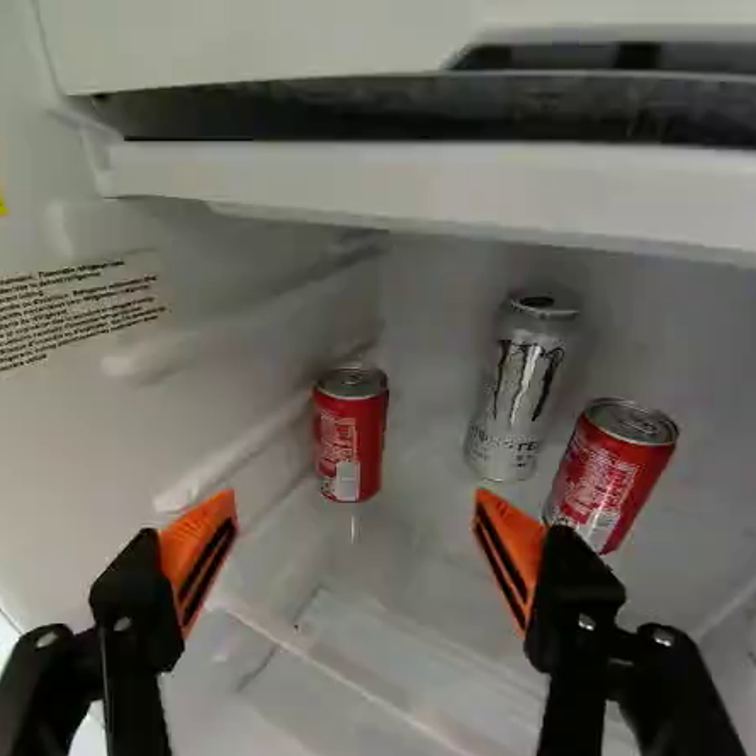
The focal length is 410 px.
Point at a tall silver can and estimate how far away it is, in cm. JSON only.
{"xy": [522, 388], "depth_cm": 30.2}
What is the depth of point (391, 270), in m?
0.38
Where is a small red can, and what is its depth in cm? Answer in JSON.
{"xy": [350, 435], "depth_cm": 29.4}
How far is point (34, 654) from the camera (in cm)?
10.6
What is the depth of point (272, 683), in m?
0.39
